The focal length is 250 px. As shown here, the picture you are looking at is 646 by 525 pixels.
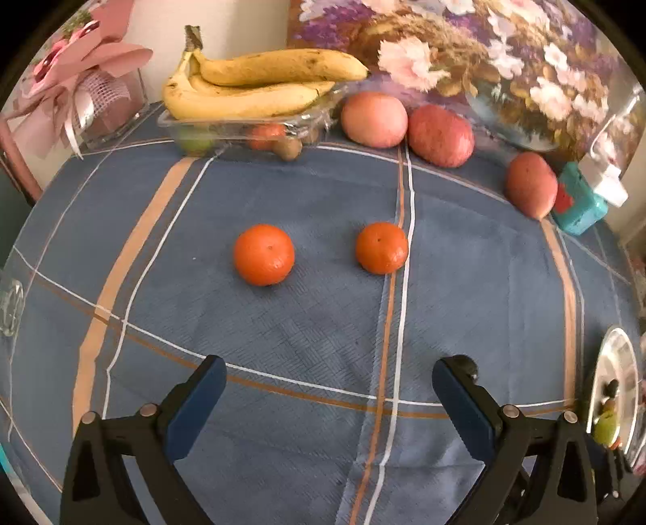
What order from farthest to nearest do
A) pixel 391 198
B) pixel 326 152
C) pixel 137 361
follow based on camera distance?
pixel 326 152 → pixel 391 198 → pixel 137 361

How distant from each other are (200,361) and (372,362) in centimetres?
10.9

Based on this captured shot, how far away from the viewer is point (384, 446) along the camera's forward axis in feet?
0.406

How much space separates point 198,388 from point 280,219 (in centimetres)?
14.0

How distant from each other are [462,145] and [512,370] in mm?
218

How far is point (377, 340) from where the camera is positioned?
153 millimetres

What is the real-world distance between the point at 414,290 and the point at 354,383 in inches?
3.04

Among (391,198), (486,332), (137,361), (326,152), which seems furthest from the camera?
(326,152)

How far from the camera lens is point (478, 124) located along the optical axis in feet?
0.745

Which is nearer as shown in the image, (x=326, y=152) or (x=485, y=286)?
(x=485, y=286)

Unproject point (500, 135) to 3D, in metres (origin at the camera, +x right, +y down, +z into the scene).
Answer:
(0.233, -0.198, 0.226)

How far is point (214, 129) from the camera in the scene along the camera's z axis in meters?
0.178

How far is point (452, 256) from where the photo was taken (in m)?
0.182

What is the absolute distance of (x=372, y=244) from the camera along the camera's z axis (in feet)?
0.515

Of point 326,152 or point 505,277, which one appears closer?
point 505,277

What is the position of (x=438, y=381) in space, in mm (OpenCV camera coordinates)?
(52, 45, 100)

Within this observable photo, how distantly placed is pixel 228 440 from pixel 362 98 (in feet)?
0.998

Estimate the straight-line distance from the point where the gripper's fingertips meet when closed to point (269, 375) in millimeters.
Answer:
40

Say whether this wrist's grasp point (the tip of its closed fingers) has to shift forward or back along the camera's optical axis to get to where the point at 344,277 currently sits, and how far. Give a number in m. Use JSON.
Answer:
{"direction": "forward", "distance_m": 0.039}

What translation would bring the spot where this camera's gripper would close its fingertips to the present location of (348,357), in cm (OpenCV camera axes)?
(1.4, 1.1, 1.6)

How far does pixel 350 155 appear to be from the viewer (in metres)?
0.224

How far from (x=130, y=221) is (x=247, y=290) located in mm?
151

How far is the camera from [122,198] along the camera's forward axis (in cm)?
19.1

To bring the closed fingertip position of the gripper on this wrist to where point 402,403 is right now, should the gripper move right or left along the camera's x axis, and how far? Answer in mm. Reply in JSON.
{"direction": "right", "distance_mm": 48}

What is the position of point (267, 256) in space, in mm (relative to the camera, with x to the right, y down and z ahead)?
(-35, -16, 143)

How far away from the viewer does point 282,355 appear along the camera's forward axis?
144 mm

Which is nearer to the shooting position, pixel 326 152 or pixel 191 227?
pixel 191 227
